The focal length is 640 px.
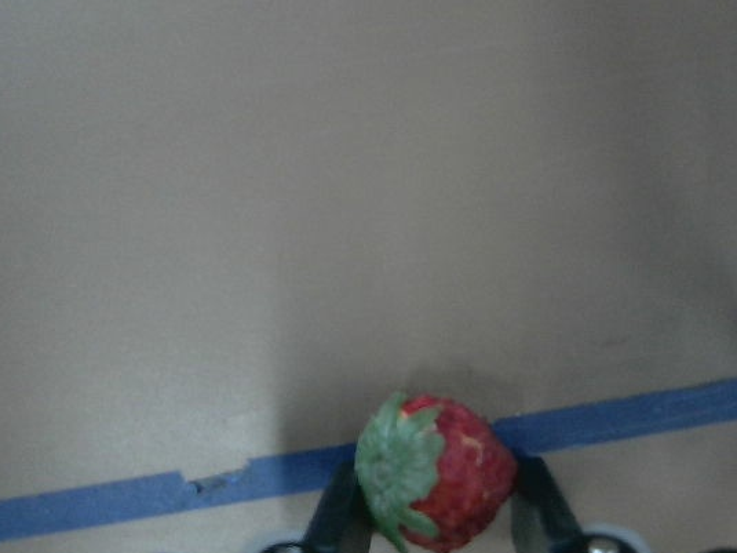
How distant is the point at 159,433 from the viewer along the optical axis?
154 mm

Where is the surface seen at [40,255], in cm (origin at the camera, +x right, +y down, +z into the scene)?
(-7.7, -0.5, 15.3)

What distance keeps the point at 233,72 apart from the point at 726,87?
4.59 inches

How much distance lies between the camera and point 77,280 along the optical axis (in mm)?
153

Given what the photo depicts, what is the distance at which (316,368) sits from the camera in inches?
6.00

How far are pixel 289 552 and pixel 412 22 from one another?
0.381 feet

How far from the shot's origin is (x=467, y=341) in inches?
5.97

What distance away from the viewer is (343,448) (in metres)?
0.153

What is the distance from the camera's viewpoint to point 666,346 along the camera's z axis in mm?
151

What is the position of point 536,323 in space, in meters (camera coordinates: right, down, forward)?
(0.040, 0.011, 0.151)

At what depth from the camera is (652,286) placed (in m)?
0.150

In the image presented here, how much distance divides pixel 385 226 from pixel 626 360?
0.216ft

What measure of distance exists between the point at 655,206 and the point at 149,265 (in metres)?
0.120

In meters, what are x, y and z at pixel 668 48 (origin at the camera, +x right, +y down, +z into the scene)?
(0.071, -0.054, 0.148)

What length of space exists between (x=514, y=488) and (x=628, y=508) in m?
0.032

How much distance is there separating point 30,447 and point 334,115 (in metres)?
0.107

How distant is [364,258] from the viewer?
0.496 feet

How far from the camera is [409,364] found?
5.99 inches
